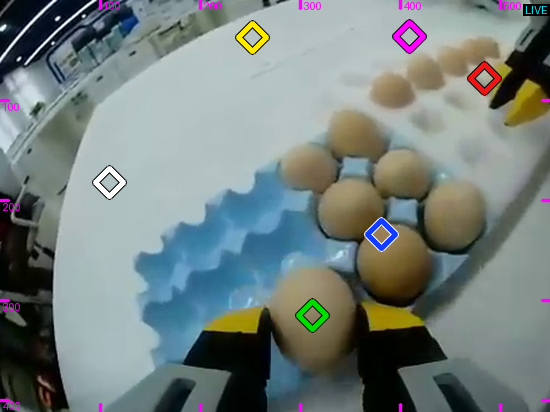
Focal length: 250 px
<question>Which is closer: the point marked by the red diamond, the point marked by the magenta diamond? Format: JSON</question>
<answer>{"answer": "point marked by the red diamond"}</answer>
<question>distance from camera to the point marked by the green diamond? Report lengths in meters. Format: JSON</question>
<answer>{"answer_m": 0.093}</answer>
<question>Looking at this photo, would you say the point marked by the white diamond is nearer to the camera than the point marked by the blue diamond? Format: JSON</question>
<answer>{"answer": false}</answer>
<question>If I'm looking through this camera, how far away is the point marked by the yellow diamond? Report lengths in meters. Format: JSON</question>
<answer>{"answer_m": 0.547}</answer>
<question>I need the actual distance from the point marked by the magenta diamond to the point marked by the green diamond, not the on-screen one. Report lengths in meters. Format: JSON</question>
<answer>{"answer_m": 0.492}</answer>
